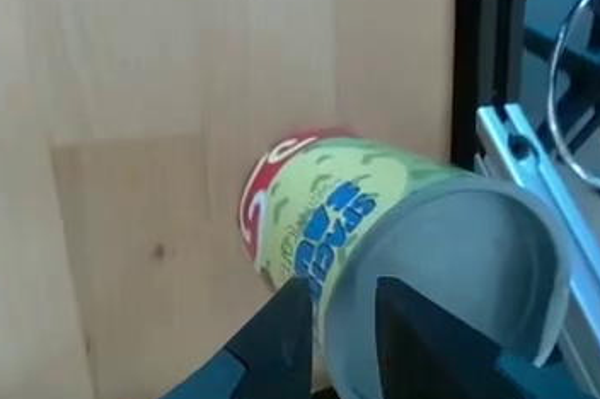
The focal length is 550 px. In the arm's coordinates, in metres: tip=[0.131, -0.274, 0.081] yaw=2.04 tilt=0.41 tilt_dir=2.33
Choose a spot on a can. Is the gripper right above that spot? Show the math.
Can: pixel (362, 213)
Going straight down, the gripper lands at: (290, 264)
Offset right in the picture ≈ 0.011 m
Offset up in the picture ≈ 0.015 m
Picture right, in the arm's axes = (cos(yaw), sin(yaw)) = (cos(2.04), sin(2.04)) = (-0.452, 0.892)
Picture up, in the arm's axes = (-sin(yaw), cos(yaw)) = (-0.892, -0.452)
Move = offset right × picture right + offset up × picture up = 0.011 × (-0.452, 0.892) + 0.015 × (-0.892, -0.452) = (-0.018, 0.003) m
New position = tip + move = (0.131, -0.274) + (-0.018, 0.003) = (0.113, -0.271) m
Distance to move = √((-0.018)² + 0.003²) = 0.018 m
Lined up (within 0.02 m)? 0.018 < 0.02, so yes
